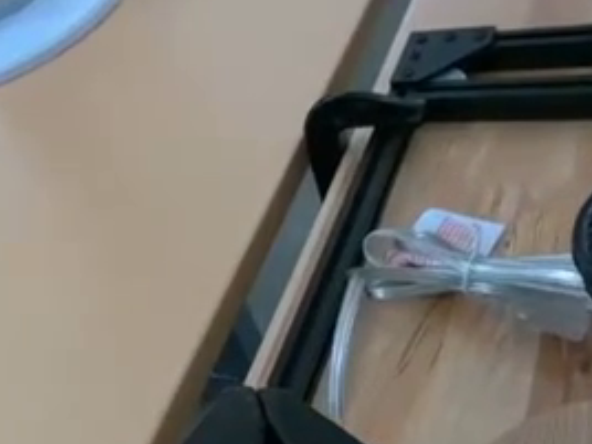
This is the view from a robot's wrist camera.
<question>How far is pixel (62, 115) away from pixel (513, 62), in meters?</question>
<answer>Looks like 0.380 m.</answer>
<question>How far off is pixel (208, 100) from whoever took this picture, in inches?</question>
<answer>Somewhere near 23.5 in.</answer>
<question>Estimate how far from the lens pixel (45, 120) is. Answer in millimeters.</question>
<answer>Its depth is about 649 mm.</answer>
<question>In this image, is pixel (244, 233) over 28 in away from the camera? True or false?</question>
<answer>false</answer>
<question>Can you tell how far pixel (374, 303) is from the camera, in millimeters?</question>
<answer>Somewhere near 412 mm.</answer>
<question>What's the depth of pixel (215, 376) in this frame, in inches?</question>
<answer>Maybe 16.7 in.</answer>
